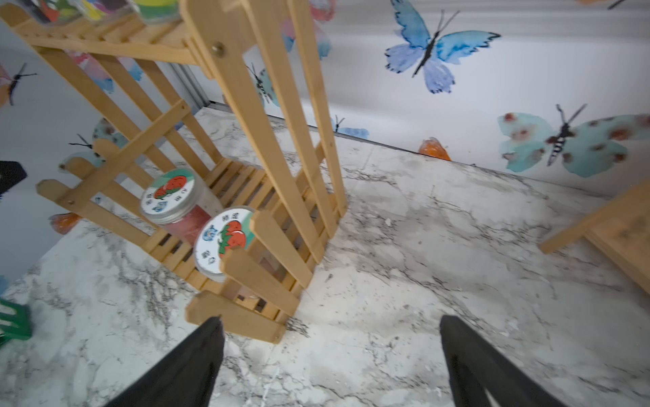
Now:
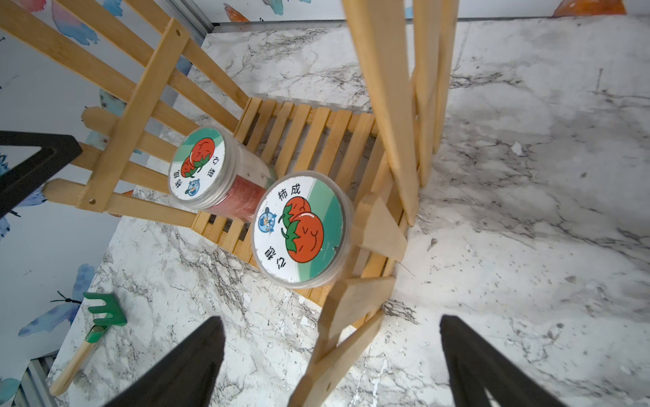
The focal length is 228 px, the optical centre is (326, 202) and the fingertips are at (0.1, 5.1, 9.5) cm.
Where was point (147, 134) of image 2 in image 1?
[135, 164]
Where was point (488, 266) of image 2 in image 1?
[361, 296]
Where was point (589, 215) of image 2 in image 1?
[419, 266]
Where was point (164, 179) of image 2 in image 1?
[135, 200]
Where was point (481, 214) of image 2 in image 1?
[362, 260]
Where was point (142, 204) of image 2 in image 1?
[108, 215]
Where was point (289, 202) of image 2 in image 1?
[229, 223]
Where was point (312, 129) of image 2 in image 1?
[263, 187]
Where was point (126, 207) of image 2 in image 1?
[94, 214]
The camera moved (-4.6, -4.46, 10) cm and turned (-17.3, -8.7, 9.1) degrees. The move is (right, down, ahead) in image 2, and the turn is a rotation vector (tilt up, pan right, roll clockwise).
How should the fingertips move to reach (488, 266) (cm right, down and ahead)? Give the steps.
Same point in image 1: (361, 296)
Lens distortion: small
Corrected for the turn = (361, 296) rotated by (17.3, 8.7, -9.1) degrees = (403, 216)
Shift in x = 403 - 488 = -85 px
Pixels from centre = 403 - 326 = 77 px
Depth = (focal length * move right - pixels from centre * move ahead) / shift = (228 * (-4.6) - 77 * 10) / (-85) = (-1048.8 - 770) / (-85) = -1818.8 / (-85) = 21.4 cm
Right of the camera ≈ 15.2 cm
Down from the camera ≈ 5.7 cm
From the fingertips = (right, down, depth) - fingertips = (15.2, 5.7, 21.4) - (0.1, 5.1, 9.5) = (15.1, 0.6, 11.9) cm
Between the fingers? no
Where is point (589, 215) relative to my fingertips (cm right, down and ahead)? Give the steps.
Same point in image 1: (419, 266)
Lens distortion: small
Corrected for the turn = (419, 266) rotated by (17.3, 8.7, -9.1) degrees = (463, 179)
Shift in x = 463 - 589 = -126 px
Pixels from centre = 463 - 326 = 137 px
Depth = (focal length * move right - pixels from centre * move ahead) / shift = (228 * (-4.6) - 137 * 10) / (-126) = (-1048.8 - 1370) / (-126) = -2418.8 / (-126) = 19.2 cm
Right of the camera ≈ 22.3 cm
Down from the camera ≈ 1.1 cm
From the fingertips = (right, down, depth) - fingertips = (22.3, 1.1, 19.2) - (0.1, 5.1, 9.5) = (22.2, -4.0, 9.7) cm
Between the fingers? no
